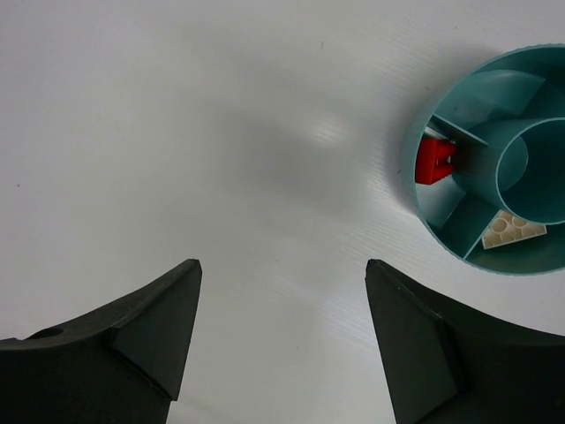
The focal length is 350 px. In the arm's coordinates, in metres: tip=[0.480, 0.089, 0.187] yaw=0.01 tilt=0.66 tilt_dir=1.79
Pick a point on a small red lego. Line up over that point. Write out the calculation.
Small red lego: pixel (434, 167)
Spot straight below the gripper: (317, 195)
Gap right in the picture: about 0.088 m
Gap up in the picture: about 0.034 m
Picture right, in the arm's axes = (cos(yaw), sin(yaw)) = (cos(0.01), sin(0.01)) = (1.000, 0.010)
Picture up, in the arm's axes = (-sin(yaw), cos(yaw)) = (-0.010, 1.000)
Move = gap right * picture right + gap up * picture up = 0.088 * (1.000, 0.010) + 0.034 * (-0.010, 1.000) = (0.088, 0.035) m
Goal = tip + move = (0.480, 0.089) + (0.088, 0.035) = (0.568, 0.124) m
Distance to move = sqrt(0.088^2 + 0.035^2) = 0.095 m
Already lined up (within 0.02 m)? 0.095 >= 0.02, so no
